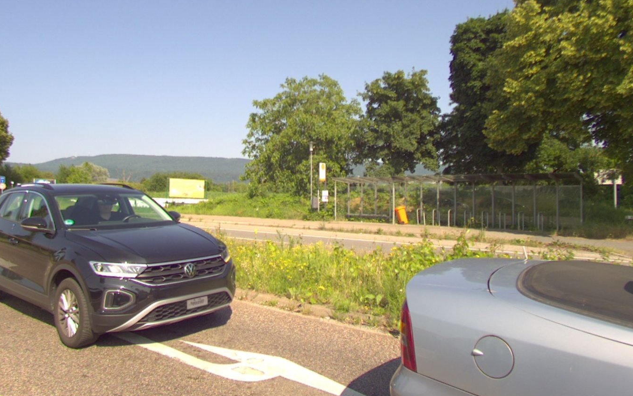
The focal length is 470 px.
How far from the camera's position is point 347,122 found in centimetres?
3461

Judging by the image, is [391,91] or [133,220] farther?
[391,91]

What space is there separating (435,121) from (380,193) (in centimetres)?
597

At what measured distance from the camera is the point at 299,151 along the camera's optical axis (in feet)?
122

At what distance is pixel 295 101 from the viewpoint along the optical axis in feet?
111

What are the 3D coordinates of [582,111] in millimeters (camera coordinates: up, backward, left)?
(3883, -22560, -12196)

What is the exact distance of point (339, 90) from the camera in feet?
115

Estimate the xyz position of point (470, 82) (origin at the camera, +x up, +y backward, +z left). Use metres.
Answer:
(6.87, -29.37, -9.41)

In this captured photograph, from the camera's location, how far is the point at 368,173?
109 feet

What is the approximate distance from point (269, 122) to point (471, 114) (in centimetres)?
1721

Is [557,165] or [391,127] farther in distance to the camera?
[557,165]

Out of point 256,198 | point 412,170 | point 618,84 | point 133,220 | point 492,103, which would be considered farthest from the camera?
point 412,170

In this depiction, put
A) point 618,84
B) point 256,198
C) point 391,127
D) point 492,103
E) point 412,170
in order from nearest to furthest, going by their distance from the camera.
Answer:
point 618,84
point 492,103
point 391,127
point 256,198
point 412,170

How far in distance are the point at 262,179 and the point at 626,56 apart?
25.4 metres

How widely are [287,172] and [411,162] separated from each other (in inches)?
352

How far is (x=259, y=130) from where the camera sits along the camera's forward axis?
37.2 meters

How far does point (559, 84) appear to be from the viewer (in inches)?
776

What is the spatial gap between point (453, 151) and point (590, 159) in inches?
355

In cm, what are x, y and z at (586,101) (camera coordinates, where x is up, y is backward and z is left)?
(353, -1826, -1000)

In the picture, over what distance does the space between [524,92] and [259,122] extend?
68.3 ft

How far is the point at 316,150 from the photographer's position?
34.6m

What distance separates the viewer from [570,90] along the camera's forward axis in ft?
62.3
